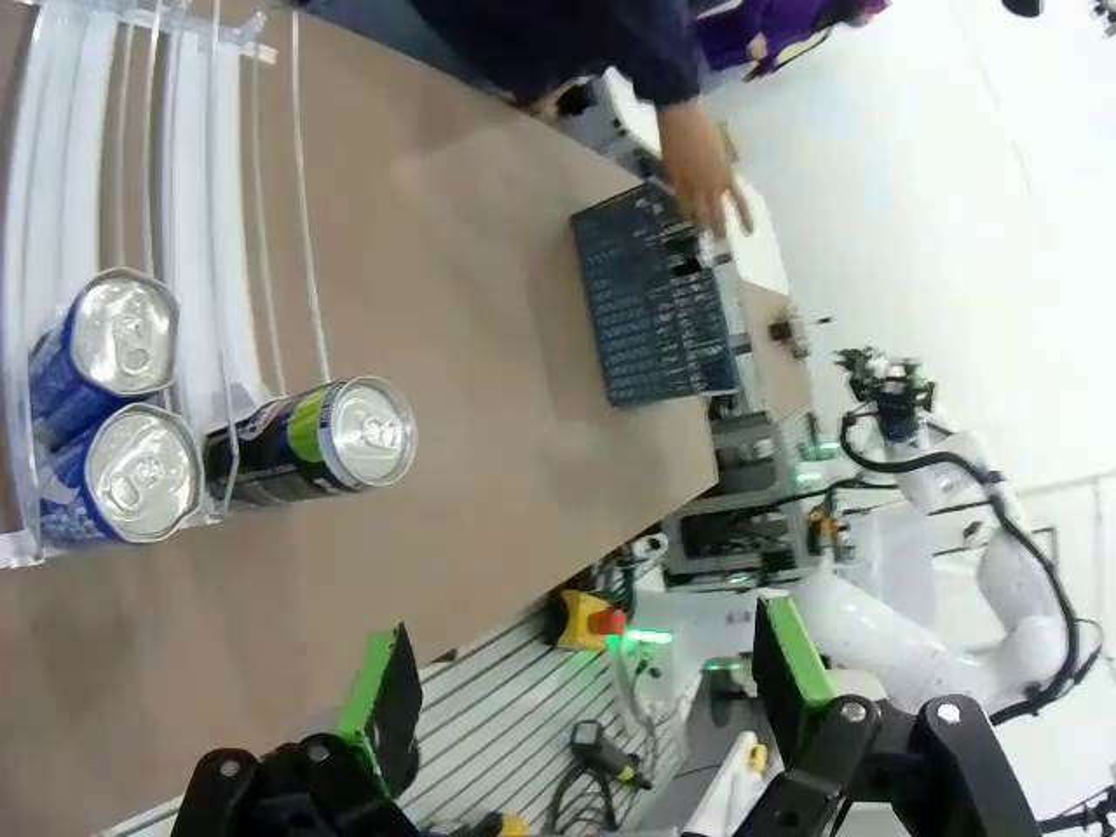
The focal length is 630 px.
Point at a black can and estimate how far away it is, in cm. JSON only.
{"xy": [323, 435], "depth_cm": 27.4}
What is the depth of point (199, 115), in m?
0.36
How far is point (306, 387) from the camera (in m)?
0.43
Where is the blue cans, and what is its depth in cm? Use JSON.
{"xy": [110, 403], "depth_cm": 19.5}
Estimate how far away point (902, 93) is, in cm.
366.0
